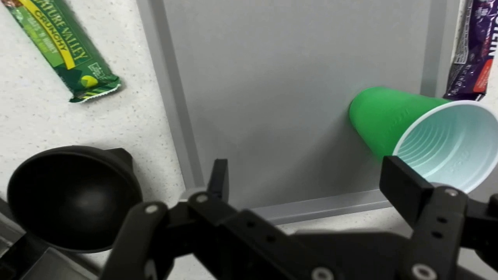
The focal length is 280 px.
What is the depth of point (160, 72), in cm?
27.8
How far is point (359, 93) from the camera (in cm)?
32.2
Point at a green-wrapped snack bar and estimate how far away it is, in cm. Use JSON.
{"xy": [58, 47], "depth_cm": 25.6}
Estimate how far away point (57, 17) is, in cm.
24.6
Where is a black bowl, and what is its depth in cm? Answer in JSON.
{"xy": [78, 202], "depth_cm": 32.9}
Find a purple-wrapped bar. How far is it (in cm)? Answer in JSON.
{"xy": [472, 51], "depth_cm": 29.7}
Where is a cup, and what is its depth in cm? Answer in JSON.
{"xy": [373, 113], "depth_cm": 27.3}
